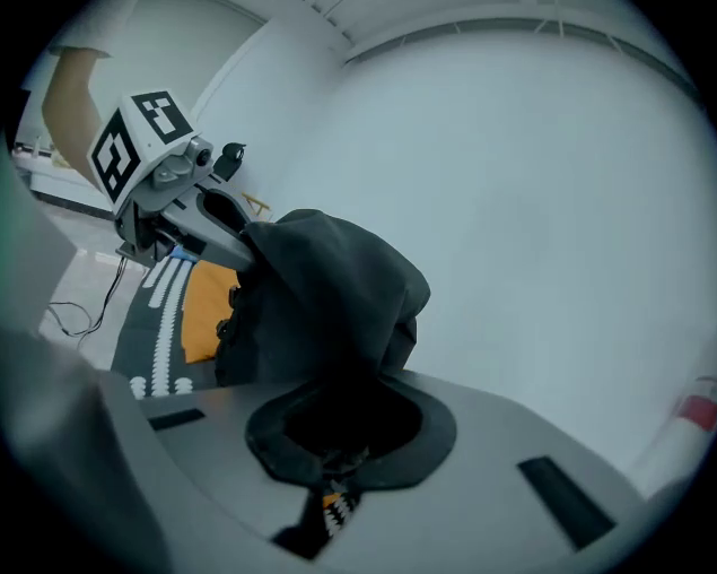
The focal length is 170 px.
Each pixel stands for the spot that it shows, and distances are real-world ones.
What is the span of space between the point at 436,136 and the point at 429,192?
0.934 feet

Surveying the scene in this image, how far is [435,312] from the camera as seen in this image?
0.52 meters

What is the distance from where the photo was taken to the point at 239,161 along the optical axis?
39.76 inches

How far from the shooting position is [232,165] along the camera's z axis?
100.5 cm

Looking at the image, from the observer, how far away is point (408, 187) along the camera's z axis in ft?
1.87

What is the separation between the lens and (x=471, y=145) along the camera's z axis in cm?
44.8

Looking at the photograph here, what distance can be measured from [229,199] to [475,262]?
1.970 ft

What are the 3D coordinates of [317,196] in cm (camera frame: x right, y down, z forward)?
(-21.8, -48.5, 82.9)

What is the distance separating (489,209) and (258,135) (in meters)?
1.82

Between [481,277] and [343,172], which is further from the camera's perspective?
[343,172]

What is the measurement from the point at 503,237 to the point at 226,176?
1763 mm

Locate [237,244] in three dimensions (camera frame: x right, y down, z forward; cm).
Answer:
(-11.0, -3.8, 13.3)

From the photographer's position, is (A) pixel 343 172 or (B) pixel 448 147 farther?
(A) pixel 343 172

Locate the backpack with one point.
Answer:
(324, 296)

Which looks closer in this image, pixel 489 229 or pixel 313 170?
pixel 489 229

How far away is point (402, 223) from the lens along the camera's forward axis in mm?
578

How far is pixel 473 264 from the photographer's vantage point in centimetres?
46.9

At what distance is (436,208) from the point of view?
0.52m
